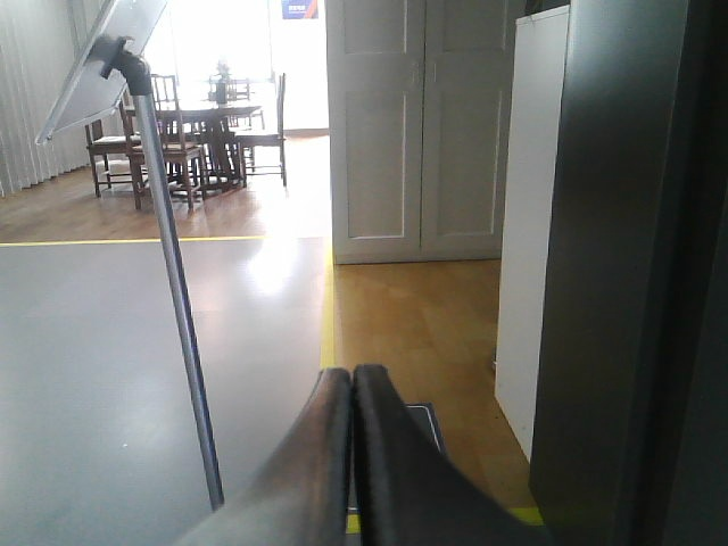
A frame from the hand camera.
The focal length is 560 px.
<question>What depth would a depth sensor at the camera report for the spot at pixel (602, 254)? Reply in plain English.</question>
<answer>The depth of the spot at pixel (602, 254) is 0.89 metres.</answer>
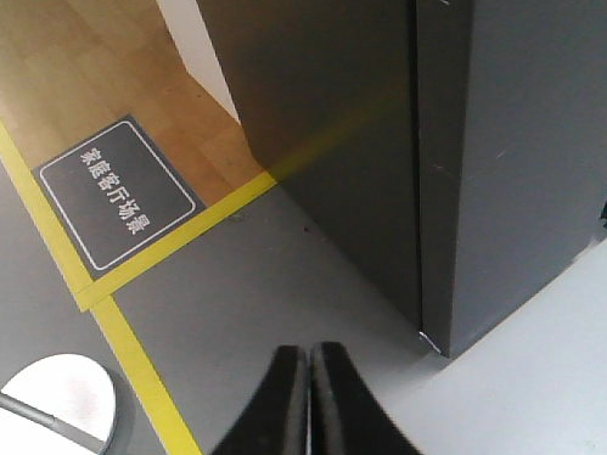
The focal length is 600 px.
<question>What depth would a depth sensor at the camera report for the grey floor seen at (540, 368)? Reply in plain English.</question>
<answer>The depth of the grey floor seen at (540, 368) is 1.09 metres.</answer>
